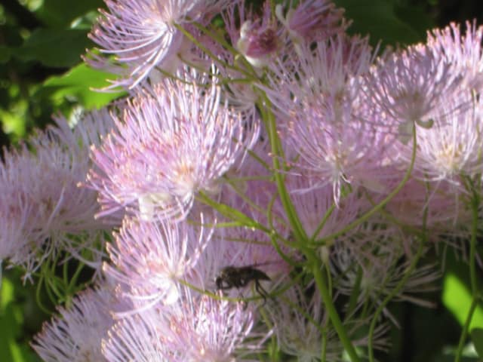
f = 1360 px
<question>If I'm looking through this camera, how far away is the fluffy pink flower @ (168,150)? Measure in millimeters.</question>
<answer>212 mm.</answer>
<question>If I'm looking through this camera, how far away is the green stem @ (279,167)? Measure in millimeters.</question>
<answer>221 mm.</answer>
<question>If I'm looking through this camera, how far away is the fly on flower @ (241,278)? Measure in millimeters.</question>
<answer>223 mm.</answer>
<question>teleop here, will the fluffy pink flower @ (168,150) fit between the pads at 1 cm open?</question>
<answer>No.</answer>
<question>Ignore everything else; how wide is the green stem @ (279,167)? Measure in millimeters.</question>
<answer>2 mm.</answer>
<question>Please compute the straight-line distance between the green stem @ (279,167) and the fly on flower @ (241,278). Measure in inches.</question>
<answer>0.8 in.</answer>
